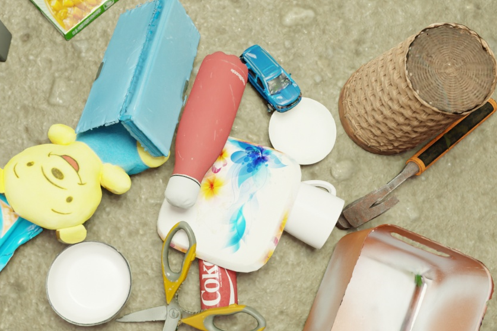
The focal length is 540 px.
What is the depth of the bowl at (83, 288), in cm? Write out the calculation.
Edge pixels: (46, 283), (131, 283)
Actual size parallel to the image plane ≈ 11.9 cm
Size in the image = 131 - 46 = 85 px
Depth = focal length × actual size / size in the image = 540 × 11.9 / 85 = 75.6 cm
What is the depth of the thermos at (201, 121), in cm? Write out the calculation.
Edge pixels: (229, 54), (177, 207)
Actual size parallel to the image plane ≈ 22.9 cm
Size in the image = √((229 - 177)² + (207 - 54)²) = 162 px
Depth = focal length × actual size / size in the image = 540 × 22.9 / 162 = 76.3 cm
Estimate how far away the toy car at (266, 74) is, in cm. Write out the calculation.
Edge pixels: (249, 47), (290, 109)
Actual size parallel to the image plane ≈ 11.2 cm
Size in the image = √((290 - 249)² + (109 - 47)²) = 74 px
Depth = focal length × actual size / size in the image = 540 × 11.2 / 74 = 81.7 cm
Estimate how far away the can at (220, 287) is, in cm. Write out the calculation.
Edge pixels: (203, 260), (203, 310)
Actual size parallel to the image plane ≈ 7.2 cm
Size in the image = 310 - 260 = 50 px
Depth = focal length × actual size / size in the image = 540 × 7.2 / 50 = 77.8 cm
